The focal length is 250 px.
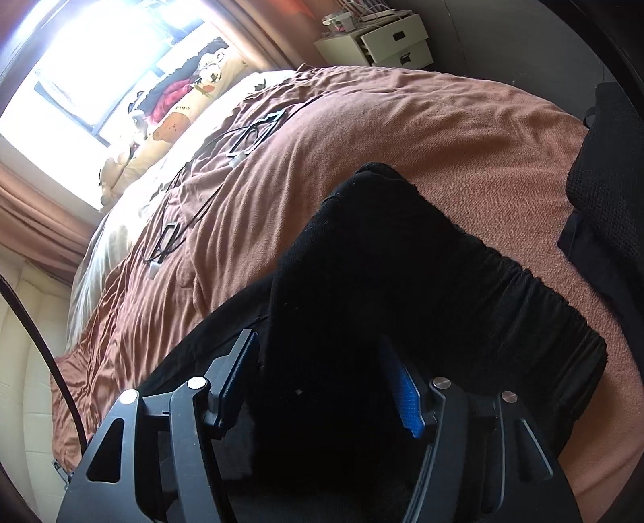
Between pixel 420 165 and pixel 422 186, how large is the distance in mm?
18

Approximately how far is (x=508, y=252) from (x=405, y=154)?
11.7cm

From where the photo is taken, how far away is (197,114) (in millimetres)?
1054

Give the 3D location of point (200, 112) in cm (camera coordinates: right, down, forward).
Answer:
(-60.8, -88.5, 105.4)

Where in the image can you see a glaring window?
(81, 72)

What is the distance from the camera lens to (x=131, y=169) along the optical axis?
42.08 inches

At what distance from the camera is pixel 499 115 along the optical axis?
6.49 inches

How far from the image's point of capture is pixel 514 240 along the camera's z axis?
0.441 feet

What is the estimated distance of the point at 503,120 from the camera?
161 millimetres

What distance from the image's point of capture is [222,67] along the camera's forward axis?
0.941 m

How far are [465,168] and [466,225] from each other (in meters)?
0.055

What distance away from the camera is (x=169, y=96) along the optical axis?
1.017 meters

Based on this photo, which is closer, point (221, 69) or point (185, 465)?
point (185, 465)

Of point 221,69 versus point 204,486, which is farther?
point 221,69

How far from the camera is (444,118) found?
177 mm

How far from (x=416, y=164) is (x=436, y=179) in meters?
0.021

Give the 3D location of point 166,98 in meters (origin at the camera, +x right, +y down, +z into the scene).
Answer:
(-0.858, -1.038, 1.015)
